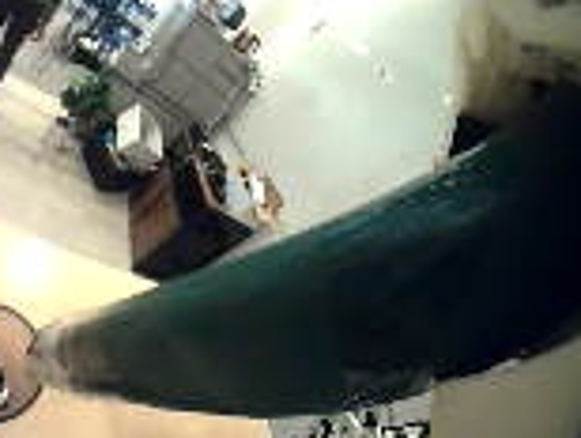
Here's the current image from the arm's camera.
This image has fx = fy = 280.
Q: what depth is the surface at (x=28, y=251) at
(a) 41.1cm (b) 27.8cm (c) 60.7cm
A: (a) 41.1cm
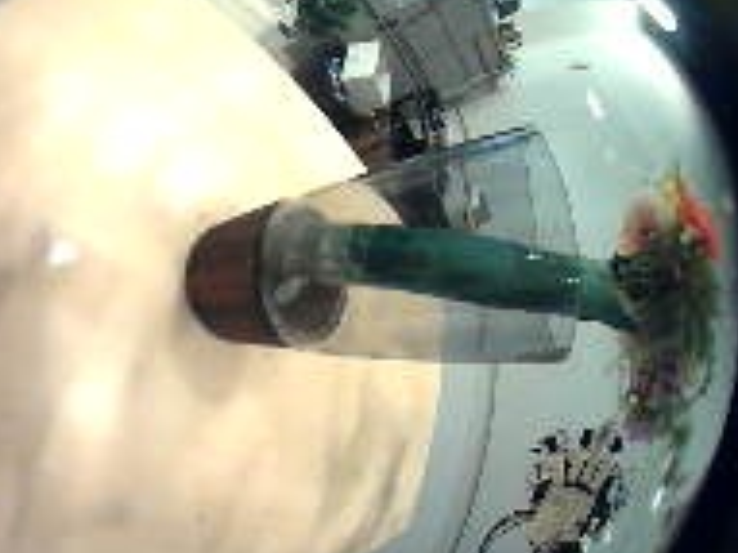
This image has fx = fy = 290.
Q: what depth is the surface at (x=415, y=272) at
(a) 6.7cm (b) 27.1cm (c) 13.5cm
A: (c) 13.5cm
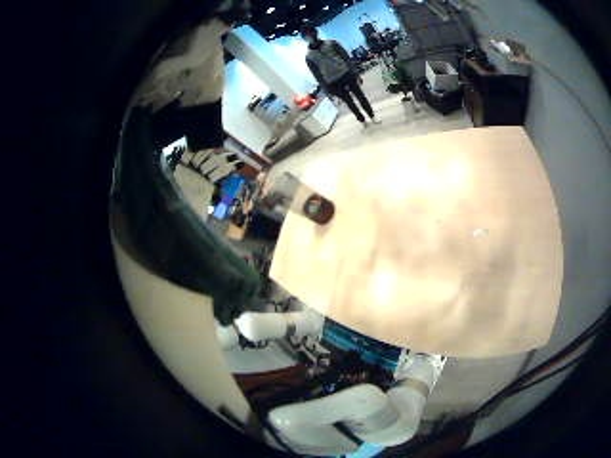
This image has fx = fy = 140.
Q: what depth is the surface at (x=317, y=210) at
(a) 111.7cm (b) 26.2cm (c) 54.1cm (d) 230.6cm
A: (c) 54.1cm
